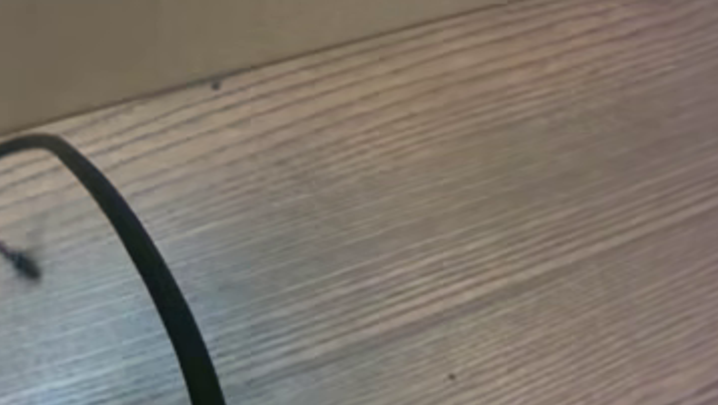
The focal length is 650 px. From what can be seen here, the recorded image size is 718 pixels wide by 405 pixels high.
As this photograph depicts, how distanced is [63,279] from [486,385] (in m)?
0.231

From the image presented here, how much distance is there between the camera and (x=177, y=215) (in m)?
0.340

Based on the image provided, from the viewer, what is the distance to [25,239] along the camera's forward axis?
0.311m

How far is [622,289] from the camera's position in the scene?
40.7cm

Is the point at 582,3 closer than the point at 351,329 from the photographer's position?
No

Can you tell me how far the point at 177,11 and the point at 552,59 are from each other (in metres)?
0.254

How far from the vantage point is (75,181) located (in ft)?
1.078

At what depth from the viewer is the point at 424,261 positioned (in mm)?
375

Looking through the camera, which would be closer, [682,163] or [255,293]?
[255,293]

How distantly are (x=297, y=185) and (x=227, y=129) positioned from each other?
0.168 feet

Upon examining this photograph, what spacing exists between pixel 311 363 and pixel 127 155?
15.0cm

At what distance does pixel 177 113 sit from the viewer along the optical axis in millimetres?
360

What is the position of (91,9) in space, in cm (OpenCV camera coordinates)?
(-11.8, -8.6, 27.5)

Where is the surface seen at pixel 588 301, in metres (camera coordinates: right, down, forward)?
(0.129, 0.058, 0.397)

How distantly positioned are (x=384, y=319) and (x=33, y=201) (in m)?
0.197

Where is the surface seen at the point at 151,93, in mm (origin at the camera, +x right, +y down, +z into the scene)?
(-118, -62, 359)

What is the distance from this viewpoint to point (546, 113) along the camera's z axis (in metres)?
0.435

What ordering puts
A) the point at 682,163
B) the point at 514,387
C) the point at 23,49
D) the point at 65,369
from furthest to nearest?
the point at 682,163 > the point at 514,387 > the point at 65,369 > the point at 23,49

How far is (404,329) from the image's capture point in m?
0.357

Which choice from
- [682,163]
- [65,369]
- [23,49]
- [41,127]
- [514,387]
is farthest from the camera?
[682,163]

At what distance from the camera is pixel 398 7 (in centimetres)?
39.9

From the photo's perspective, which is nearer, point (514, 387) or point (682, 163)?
point (514, 387)

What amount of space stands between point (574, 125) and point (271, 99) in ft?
0.631
